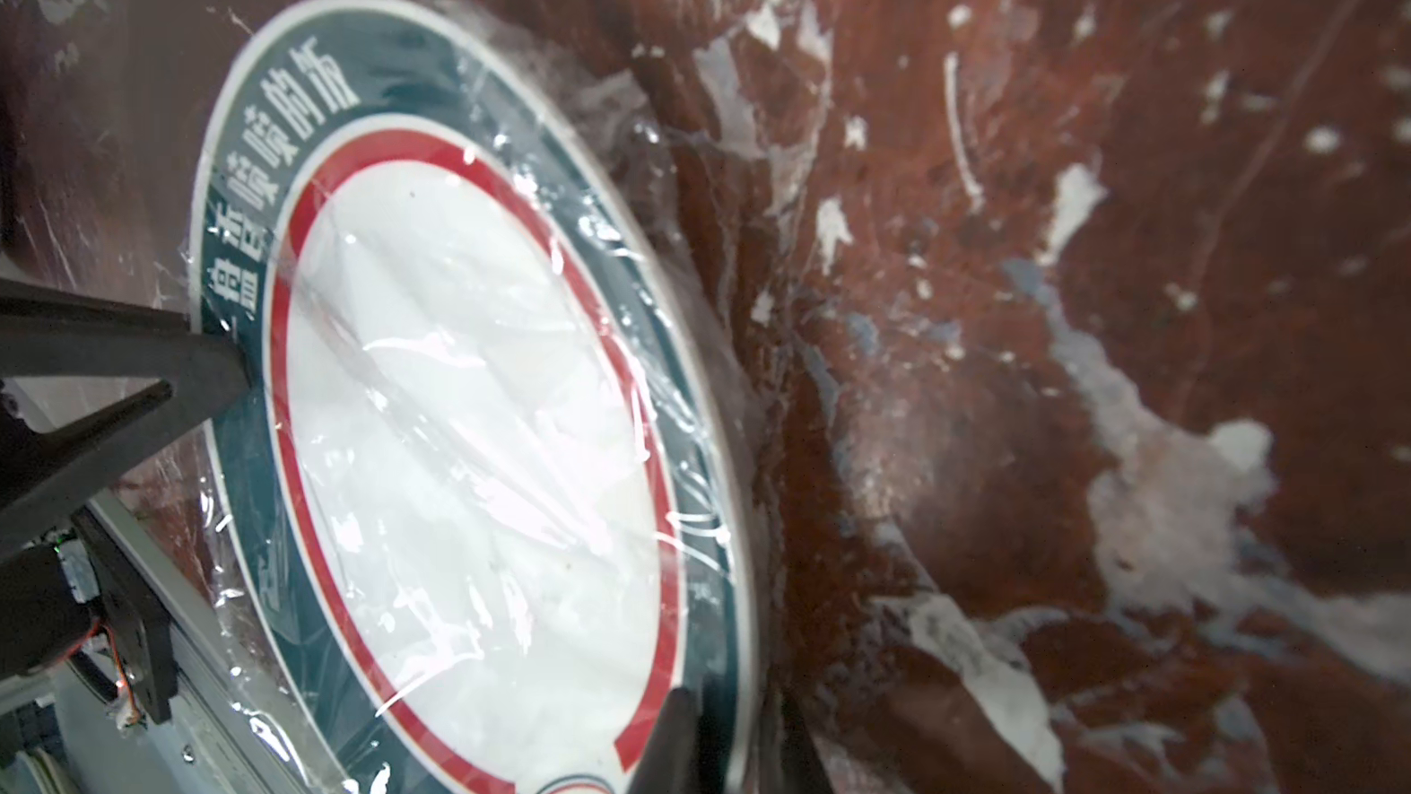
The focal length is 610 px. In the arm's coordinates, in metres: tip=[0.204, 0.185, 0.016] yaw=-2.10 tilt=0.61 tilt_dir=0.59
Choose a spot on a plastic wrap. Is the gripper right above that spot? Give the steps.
Plastic wrap: pixel (479, 519)
Where the gripper would land: (765, 670)
Offset right in the picture: about -0.065 m
Offset up in the picture: about 0.013 m
Picture right, in the arm's axes = (cos(yaw), sin(yaw)) = (cos(-2.10), sin(-2.10)) = (-0.505, -0.863)
Picture up, in the arm's axes = (-sin(yaw), cos(yaw)) = (0.863, -0.505)
Move = offset right * picture right + offset up * picture up = -0.065 * (-0.505, -0.863) + 0.013 * (0.863, -0.505) = (0.044, 0.050) m
Target = tip + move = (0.204, 0.185) + (0.044, 0.050) = (0.248, 0.235) m
Distance to move = sqrt(0.044^2 + 0.050^2) = 0.067 m
Lined up (within 0.02 m)? 0.067 >= 0.02, so no
